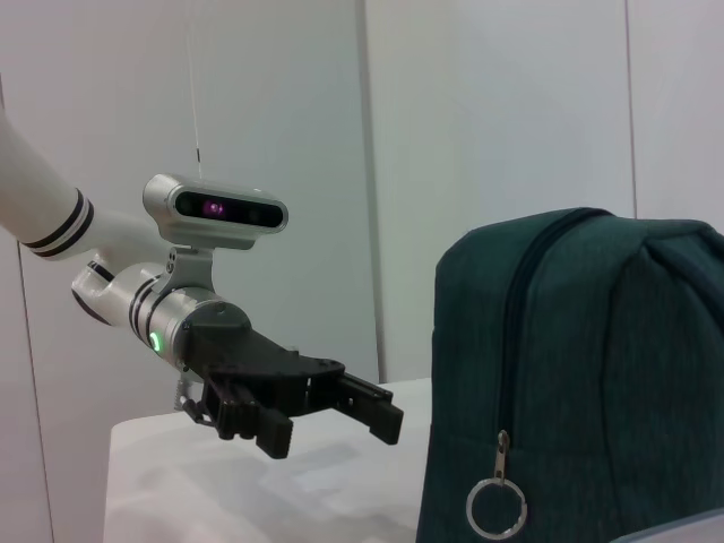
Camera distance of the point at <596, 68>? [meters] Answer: The point at <596, 68> sits about 0.77 metres away.
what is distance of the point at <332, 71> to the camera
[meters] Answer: Looks like 1.44 metres.
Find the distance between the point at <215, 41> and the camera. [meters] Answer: Around 1.39 metres.
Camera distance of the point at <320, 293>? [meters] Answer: That's 1.45 metres.
